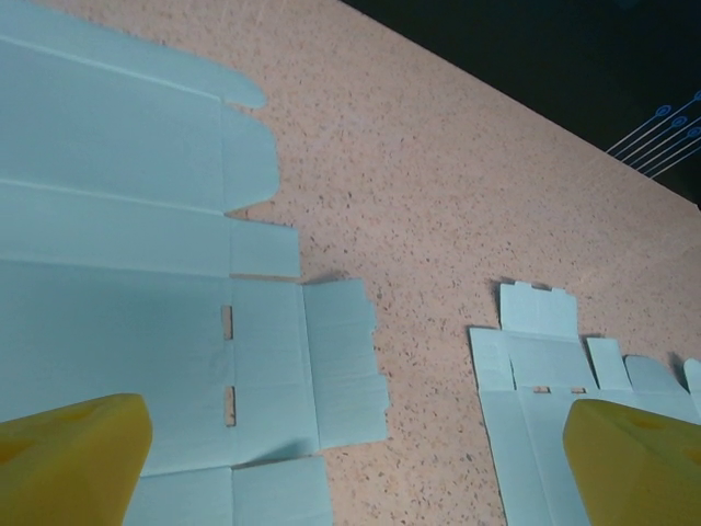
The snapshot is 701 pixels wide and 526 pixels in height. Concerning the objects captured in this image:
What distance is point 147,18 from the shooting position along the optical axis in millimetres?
313

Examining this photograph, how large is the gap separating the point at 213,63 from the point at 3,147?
0.517 ft

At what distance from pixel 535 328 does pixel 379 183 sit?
0.590 feet

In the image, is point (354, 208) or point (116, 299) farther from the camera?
point (354, 208)

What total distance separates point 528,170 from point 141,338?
44.0 centimetres

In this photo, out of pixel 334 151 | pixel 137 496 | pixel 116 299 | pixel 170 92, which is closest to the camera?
pixel 137 496

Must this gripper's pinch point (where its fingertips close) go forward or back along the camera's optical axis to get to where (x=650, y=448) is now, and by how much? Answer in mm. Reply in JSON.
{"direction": "back", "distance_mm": 25}

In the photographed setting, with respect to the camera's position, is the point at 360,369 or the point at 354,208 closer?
the point at 360,369

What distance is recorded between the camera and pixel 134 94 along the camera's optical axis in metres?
0.273

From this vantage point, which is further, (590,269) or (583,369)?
(590,269)

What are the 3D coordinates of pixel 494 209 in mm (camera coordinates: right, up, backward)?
(141, 51, -417)

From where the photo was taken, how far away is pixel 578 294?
419 mm

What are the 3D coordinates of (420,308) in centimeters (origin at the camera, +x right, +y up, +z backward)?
(5.0, -3.3, -30.9)

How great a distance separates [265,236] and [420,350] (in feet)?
0.422

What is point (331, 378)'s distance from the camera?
250 mm

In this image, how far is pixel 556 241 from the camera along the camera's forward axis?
1.464 ft

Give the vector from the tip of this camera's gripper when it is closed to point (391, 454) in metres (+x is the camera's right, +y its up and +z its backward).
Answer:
(0.023, -0.077, -0.153)

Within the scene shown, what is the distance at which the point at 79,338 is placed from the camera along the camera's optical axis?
0.197 metres

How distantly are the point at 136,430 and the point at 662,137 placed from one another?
0.750 meters

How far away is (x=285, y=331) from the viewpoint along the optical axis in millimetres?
249

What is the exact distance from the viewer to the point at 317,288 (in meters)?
0.272

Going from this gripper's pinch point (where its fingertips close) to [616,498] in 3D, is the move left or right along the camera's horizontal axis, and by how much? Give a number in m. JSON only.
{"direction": "right", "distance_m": 0.047}

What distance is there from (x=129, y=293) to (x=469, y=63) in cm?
47.6

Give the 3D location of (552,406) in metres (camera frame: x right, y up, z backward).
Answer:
(0.157, -0.111, -0.328)

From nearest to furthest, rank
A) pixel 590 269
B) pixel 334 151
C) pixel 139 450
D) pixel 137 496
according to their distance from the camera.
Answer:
pixel 139 450
pixel 137 496
pixel 334 151
pixel 590 269

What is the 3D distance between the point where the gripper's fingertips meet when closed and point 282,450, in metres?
0.144

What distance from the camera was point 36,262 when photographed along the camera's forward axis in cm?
20.3
